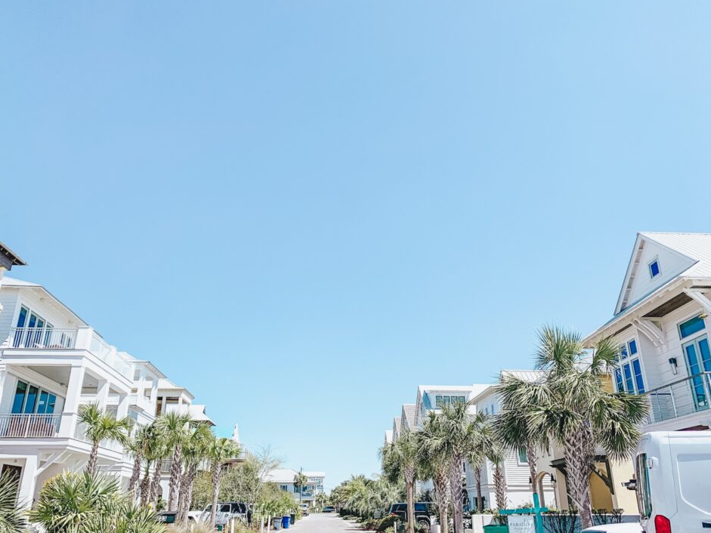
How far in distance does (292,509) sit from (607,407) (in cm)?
4676

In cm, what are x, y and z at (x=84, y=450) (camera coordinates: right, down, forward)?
(-1168, 793, 2285)

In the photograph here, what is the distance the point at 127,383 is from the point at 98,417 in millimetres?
6092

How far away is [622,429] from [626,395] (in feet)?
3.61

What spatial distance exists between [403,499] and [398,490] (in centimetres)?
86

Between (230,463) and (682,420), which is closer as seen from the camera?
(682,420)

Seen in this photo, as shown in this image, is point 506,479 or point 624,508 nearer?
point 624,508

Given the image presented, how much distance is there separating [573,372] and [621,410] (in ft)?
4.98

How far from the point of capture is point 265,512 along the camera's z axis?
3663cm

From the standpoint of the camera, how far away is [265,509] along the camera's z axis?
37002mm

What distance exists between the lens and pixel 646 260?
2053 centimetres

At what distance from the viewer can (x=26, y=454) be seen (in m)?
21.5

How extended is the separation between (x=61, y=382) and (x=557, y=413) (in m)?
24.4

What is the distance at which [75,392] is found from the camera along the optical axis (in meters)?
22.5

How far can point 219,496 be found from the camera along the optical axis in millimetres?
44426

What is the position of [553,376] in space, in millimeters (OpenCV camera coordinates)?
(5733, 3188, 15505)

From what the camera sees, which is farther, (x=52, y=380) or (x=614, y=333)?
(x=52, y=380)

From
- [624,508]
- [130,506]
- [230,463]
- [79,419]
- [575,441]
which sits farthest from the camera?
[230,463]

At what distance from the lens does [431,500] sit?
45.7 m

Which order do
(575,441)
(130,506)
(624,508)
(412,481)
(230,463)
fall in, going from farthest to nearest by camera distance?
(230,463) > (412,481) > (624,508) > (575,441) > (130,506)

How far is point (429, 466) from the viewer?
25629 millimetres

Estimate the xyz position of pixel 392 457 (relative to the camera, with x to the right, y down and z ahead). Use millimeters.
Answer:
(2389, 12372, 34391)

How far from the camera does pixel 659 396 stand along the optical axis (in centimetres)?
1792
